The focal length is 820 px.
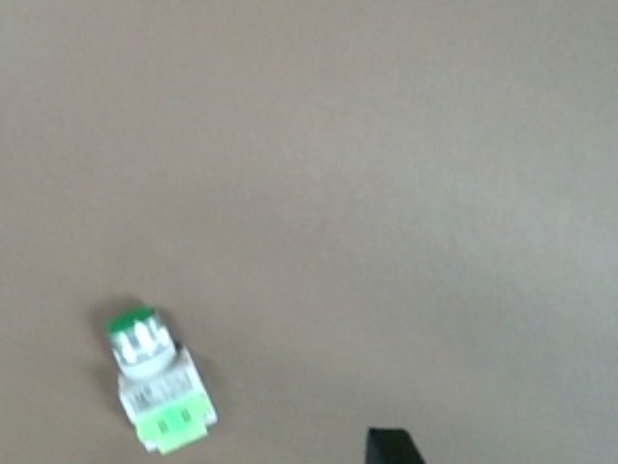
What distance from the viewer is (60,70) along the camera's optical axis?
36.8cm

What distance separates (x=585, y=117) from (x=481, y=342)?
125mm

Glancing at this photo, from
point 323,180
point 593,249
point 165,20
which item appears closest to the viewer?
point 165,20

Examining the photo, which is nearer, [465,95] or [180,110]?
[180,110]

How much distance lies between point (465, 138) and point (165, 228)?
0.155 meters

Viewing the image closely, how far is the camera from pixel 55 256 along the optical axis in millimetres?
384

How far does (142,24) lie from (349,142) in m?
0.116

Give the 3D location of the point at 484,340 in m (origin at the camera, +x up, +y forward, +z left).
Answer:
(-0.055, 0.443, -0.087)

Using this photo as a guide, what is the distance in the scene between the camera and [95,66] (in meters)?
0.371

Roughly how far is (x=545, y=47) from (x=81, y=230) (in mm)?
245

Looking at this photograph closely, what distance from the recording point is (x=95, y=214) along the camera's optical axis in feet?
1.261

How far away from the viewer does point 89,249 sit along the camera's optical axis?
387 mm

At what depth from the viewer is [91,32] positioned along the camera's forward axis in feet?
1.207

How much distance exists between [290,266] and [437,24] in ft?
0.455

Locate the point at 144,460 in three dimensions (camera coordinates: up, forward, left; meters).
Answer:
(-0.115, 0.414, 0.083)

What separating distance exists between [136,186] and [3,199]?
0.064m

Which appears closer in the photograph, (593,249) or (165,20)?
(165,20)

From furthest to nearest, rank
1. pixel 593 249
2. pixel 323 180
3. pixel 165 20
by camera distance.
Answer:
1. pixel 593 249
2. pixel 323 180
3. pixel 165 20

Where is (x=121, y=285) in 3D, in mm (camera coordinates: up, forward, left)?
(-26, 394, 92)

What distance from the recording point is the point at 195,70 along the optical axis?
15.06 inches

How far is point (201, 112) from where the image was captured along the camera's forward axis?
15.24 inches

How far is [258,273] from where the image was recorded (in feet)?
1.342

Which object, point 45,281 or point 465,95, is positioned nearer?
point 45,281
